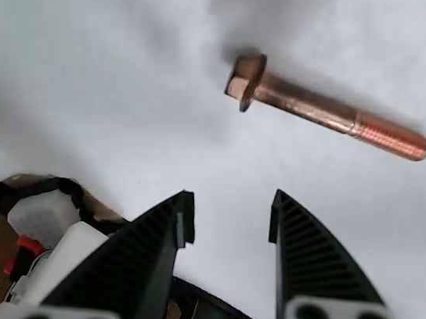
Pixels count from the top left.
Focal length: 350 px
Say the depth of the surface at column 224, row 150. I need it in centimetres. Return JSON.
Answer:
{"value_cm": 16.5}
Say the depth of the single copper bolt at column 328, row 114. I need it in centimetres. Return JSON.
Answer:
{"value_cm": 12.9}
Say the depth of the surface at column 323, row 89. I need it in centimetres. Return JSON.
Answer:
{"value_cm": 13.1}
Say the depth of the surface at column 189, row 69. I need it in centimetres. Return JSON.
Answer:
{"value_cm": 14.1}
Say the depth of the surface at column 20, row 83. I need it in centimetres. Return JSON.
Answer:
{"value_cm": 17.3}
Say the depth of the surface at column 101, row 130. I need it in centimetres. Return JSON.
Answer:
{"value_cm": 18.0}
